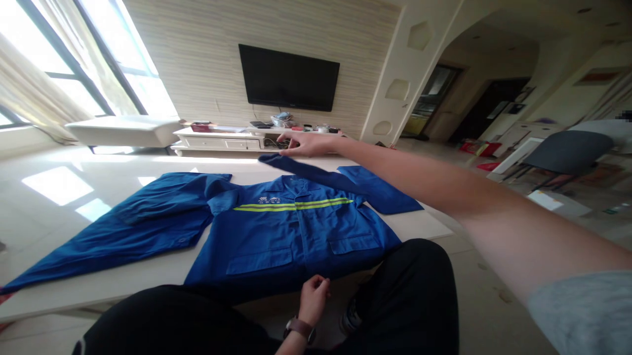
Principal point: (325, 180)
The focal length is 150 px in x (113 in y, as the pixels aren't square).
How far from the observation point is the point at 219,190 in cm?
60.9

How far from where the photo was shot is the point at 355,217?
627 mm

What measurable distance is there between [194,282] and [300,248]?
265 millimetres

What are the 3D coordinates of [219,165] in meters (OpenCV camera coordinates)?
(-1.365, -0.250, 1.965)

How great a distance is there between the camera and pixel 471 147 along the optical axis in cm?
387.6

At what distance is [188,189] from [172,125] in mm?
1640

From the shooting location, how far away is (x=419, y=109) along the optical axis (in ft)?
15.079

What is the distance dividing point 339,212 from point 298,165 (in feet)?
1.141

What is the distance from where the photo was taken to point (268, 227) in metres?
0.536

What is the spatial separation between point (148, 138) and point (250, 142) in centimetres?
123.0

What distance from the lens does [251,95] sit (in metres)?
1.788

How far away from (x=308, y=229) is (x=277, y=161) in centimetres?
33.0

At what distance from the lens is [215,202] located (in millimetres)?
569

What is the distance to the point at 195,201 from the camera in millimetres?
578

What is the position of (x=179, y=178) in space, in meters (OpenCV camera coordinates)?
(-0.709, -0.010, 0.739)

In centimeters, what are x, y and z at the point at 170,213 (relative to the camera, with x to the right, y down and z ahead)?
(-53.1, 15.0, 52.3)

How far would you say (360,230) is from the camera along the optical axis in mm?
562

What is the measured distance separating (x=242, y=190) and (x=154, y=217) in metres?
0.282
